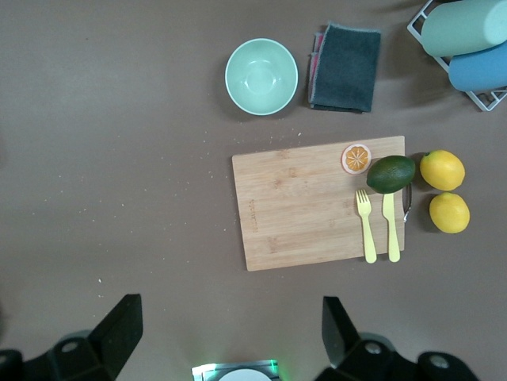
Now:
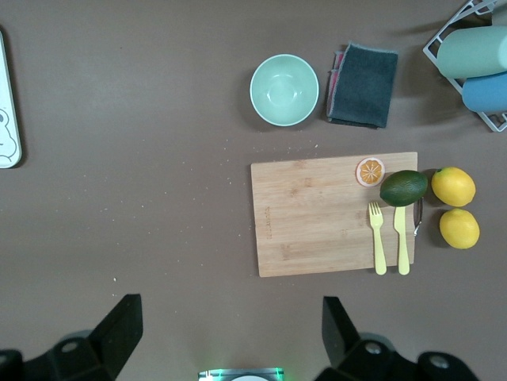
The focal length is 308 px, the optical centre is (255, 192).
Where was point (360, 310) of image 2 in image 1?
[352, 299]
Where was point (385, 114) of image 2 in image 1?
[369, 98]
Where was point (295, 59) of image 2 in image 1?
[272, 44]
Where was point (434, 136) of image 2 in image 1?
[421, 118]
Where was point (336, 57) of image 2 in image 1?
[316, 39]
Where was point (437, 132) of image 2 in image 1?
[425, 114]
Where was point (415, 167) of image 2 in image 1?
[402, 152]
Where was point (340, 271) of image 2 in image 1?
[329, 261]
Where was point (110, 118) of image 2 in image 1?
[82, 115]
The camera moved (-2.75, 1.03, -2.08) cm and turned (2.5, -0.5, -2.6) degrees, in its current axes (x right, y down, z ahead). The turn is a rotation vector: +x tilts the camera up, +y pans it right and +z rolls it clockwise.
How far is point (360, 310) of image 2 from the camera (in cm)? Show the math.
In image 1: (352, 299)
Lens distortion: small
With the camera's turn undone = (352, 299) rotated by (-2.5, 0.5, 2.6) degrees = (351, 319)
Shift in x = 351 - 360 = -9 px, too small to triangulate
Depth by eye ~ 68.0 cm
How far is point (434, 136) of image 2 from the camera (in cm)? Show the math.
In image 1: (421, 118)
Lens distortion: small
With the camera's turn undone = (421, 118) rotated by (-2.5, 0.5, 2.6) degrees = (426, 139)
Shift in x = 426 - 434 = -8 px, too small to triangulate
Depth by eye ~ 60.6 cm
